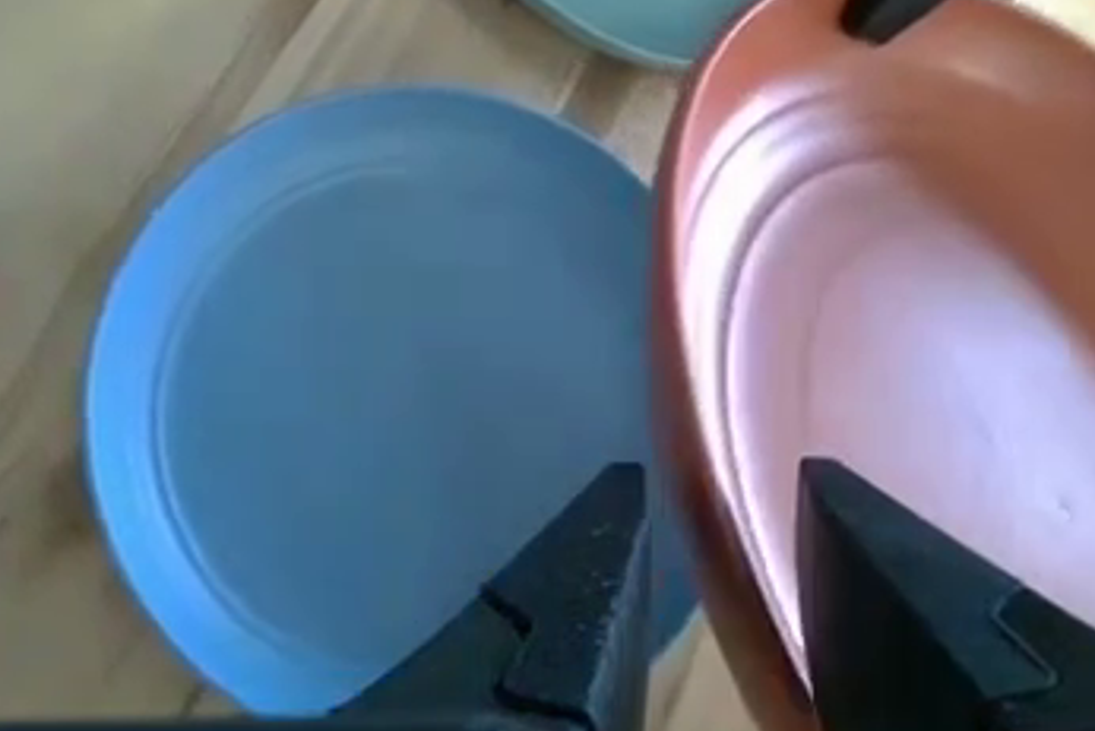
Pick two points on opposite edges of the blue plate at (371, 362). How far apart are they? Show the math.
Real size ≈ 18.8 cm
Opposite edges: (119, 556), (614, 161)
Apparent size = √((614 − 119)² + (556 − 161)²) = 633 px
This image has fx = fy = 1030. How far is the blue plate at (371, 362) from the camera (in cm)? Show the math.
Depth = focal length × real size ÷ apparent size = 1030 × 18.8 ÷ 633 = 30.6 cm
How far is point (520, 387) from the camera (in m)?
0.34
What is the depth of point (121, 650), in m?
0.28
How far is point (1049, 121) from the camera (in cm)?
21.4
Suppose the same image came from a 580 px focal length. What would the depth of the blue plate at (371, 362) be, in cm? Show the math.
Depth = focal length × real size ÷ apparent size = 580 × 18.8 ÷ 633 = 17.2 cm
